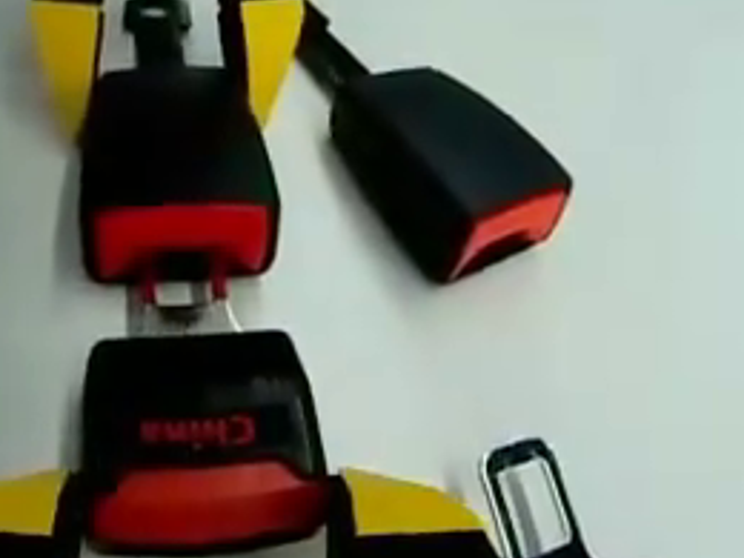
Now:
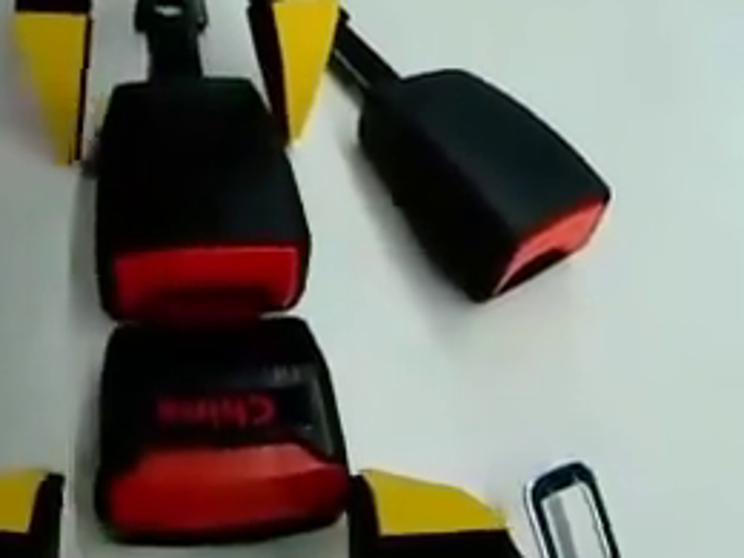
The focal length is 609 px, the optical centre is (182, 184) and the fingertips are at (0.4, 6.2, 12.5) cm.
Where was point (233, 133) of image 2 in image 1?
[212, 113]
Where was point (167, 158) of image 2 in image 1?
[151, 135]
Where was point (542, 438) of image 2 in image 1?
[501, 414]
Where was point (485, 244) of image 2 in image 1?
[444, 227]
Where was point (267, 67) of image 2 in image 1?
[232, 61]
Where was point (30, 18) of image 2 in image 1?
[47, 6]
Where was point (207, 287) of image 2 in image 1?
[184, 247]
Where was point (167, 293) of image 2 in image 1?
[139, 256]
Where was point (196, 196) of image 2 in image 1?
[177, 170]
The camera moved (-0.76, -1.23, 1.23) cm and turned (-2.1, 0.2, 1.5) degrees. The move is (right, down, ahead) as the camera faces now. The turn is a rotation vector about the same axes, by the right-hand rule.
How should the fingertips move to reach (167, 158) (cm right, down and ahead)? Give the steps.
Match in image 1: (151, 135)
Lens distortion: small
With the camera's turn undone = (151, 135) rotated by (2.1, -0.2, -1.5) degrees = (147, 113)
Parallax in y = 113 - 158 = -45 px
Pixels from centre = 113 - 184 = -71 px
Depth = (focal length × move down - pixels from centre × move ahead) / parallax = (609 × (-1.23) - (-71) × 1.23) / (-45) = (-749.07 - (-87.33)) / (-45) = -661.74 / (-45) = 14.7 cm
Right of the camera = (x - centre x) × depth / focal length = (167 - 182) × 14.7 / 609 = -0.4 cm
Down from the camera = (y - centre y) × depth / focal length = (158 - 184) × 14.7 / 609 = -0.6 cm
From the fingertips = (right, down, depth) - fingertips = (-0.4, -0.6, 14.7) - (0.4, 6.2, 12.5) = (-0.8, -6.8, 2.2) cm
Would the fingertips close on that exact spot? no
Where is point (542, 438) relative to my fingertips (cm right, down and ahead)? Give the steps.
Match in image 1: (501, 414)
Lens distortion: too large to triangulate
Estimated depth ≈ 13.4 cm
Right of the camera ≈ 9.8 cm
Down from the camera ≈ 6.9 cm
From the fingertips = (right, down, depth) - fingertips = (9.8, 6.9, 13.4) - (0.4, 6.2, 12.5) = (9.4, 0.7, 0.9) cm
Would the fingertips close on that exact spot? no
